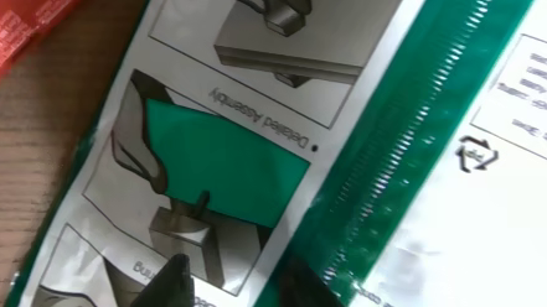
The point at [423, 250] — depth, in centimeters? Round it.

10 centimeters.

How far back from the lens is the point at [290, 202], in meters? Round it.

0.10 meters.

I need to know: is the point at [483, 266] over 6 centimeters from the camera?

Yes.

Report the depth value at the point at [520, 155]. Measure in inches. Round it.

4 inches.

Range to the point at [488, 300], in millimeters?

98 millimeters.

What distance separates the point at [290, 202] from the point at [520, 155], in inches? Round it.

2 inches.

